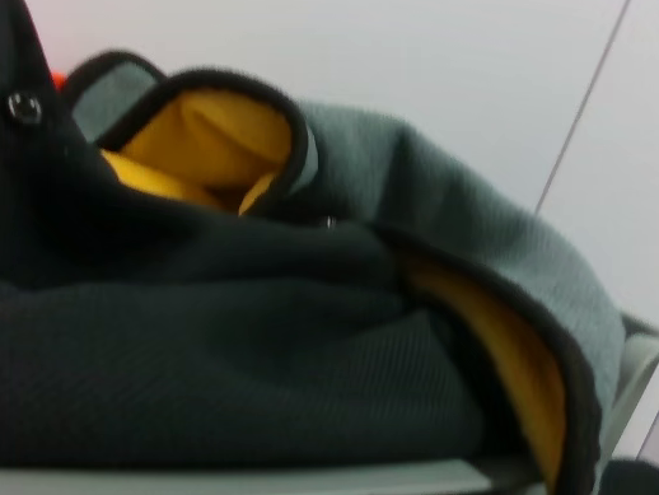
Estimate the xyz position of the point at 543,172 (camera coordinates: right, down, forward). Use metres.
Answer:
(0.159, -0.056, 0.575)

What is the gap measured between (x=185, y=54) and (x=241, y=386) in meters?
0.301

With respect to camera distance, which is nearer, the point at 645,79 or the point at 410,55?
the point at 410,55

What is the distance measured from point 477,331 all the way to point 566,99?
431 mm

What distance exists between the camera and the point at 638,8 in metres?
0.575

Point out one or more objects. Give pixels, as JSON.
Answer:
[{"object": "towel", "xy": [490, 266]}, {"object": "dark charcoal cloth", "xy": [196, 367]}]

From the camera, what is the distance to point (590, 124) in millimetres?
586

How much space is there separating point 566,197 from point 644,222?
0.410ft

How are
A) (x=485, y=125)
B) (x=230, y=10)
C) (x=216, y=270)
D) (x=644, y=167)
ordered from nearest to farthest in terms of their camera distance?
(x=216, y=270) < (x=230, y=10) < (x=485, y=125) < (x=644, y=167)

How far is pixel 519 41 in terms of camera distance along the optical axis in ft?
1.698

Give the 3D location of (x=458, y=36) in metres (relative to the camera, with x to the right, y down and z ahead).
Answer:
(0.080, -0.132, 0.488)

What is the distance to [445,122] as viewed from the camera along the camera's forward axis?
0.504 meters

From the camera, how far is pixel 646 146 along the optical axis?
2.113ft

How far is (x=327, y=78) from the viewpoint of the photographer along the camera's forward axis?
1.467 ft

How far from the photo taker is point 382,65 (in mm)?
463

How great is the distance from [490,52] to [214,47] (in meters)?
0.193

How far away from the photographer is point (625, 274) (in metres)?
0.693

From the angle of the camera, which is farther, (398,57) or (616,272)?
(616,272)
